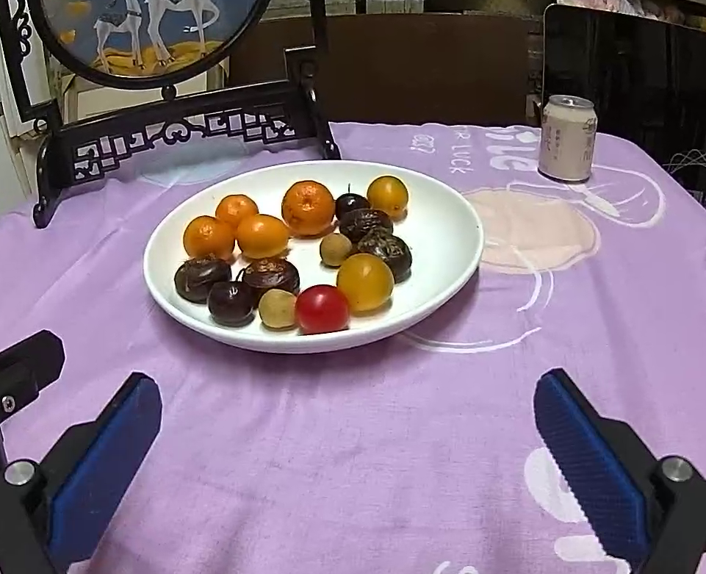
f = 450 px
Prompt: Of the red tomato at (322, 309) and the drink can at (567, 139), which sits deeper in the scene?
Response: the drink can

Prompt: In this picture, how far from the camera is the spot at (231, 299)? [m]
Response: 0.280 meters

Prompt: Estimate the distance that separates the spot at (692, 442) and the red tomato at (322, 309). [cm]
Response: 23.0 centimeters

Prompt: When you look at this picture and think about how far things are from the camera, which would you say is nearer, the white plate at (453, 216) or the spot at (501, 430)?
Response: the spot at (501, 430)

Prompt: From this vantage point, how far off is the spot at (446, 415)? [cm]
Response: 23.4 centimeters

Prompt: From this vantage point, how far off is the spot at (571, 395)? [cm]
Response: 8.8 centimeters

